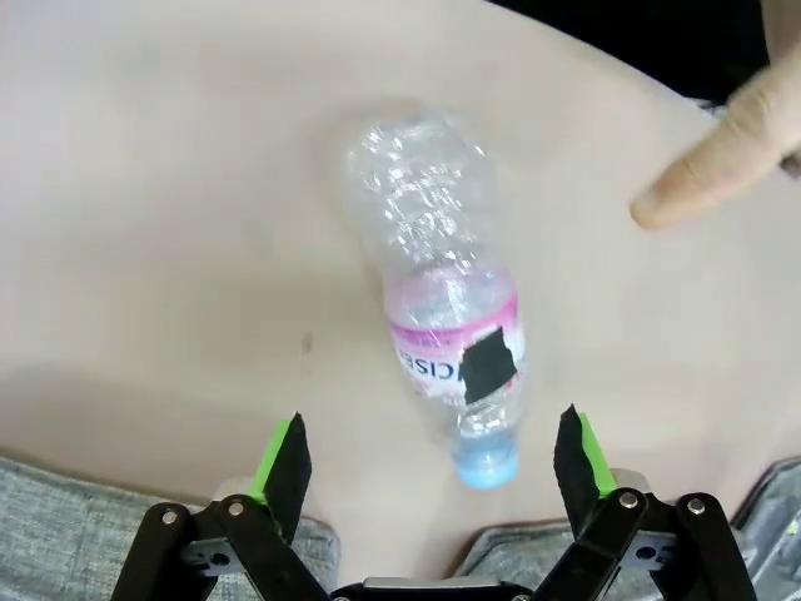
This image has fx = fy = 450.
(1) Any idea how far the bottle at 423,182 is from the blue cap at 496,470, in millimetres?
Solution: 141
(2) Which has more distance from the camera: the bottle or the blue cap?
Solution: blue cap
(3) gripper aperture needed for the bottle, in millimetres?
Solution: 50
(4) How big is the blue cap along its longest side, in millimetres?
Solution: 30
